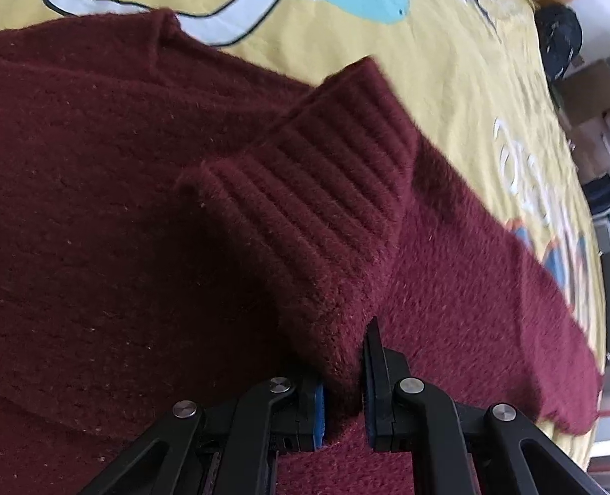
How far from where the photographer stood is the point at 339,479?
120 millimetres

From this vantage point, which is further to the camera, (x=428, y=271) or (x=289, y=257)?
(x=428, y=271)

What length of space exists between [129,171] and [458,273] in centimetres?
19.3

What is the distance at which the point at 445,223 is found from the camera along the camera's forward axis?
0.181 m

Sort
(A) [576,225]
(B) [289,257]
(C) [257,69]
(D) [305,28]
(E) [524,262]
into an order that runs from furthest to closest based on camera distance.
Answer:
1. (A) [576,225]
2. (E) [524,262]
3. (D) [305,28]
4. (C) [257,69]
5. (B) [289,257]

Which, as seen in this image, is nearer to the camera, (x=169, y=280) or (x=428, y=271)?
(x=169, y=280)

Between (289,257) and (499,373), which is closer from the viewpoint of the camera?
(289,257)

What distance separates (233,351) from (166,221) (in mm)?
58

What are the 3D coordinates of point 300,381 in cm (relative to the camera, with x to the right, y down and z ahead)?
(-0.2, 3.7, 7.8)

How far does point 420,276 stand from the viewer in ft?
0.545

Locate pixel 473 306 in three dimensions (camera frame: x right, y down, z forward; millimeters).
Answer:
(113, 40, 182)

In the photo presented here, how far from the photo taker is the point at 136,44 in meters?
0.119

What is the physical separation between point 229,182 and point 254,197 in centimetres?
1.2

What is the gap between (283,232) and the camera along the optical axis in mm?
99

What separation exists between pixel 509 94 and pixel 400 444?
545mm

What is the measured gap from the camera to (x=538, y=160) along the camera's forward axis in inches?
14.40

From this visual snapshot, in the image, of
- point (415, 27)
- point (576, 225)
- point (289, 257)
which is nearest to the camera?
point (289, 257)

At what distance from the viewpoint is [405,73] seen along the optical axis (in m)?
0.237

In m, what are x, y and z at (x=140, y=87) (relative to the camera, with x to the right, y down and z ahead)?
(-0.084, -0.077, 0.121)

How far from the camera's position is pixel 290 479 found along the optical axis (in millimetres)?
112

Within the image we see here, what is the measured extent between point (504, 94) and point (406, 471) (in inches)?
20.02

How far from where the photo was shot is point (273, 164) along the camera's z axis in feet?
0.371

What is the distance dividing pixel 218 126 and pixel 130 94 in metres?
0.050
